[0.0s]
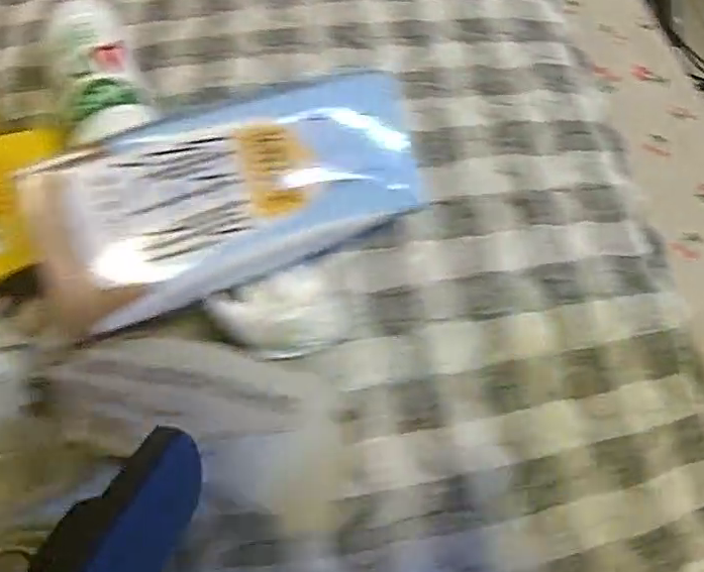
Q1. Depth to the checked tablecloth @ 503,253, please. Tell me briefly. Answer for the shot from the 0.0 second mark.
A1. 21.8 cm, roughly.

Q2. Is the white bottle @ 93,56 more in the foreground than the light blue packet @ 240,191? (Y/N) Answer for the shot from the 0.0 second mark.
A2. N

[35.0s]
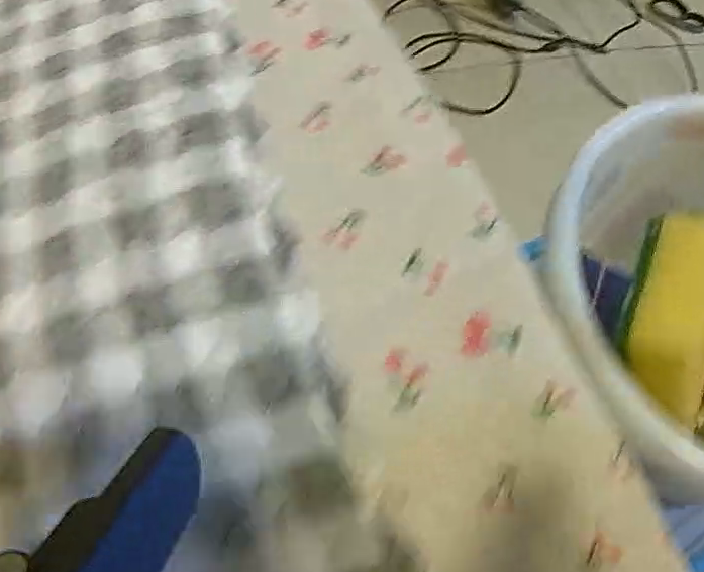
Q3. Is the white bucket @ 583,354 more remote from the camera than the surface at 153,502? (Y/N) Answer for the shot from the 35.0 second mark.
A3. Y

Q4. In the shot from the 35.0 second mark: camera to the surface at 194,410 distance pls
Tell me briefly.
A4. About 17.2 cm.

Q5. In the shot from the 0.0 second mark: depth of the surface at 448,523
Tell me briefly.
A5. Roughly 17.7 cm from the viewpoint.

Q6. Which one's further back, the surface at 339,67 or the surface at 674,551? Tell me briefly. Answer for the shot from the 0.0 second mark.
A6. The farther one is the surface at 339,67.

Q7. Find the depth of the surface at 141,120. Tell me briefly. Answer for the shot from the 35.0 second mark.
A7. 22.5 cm.

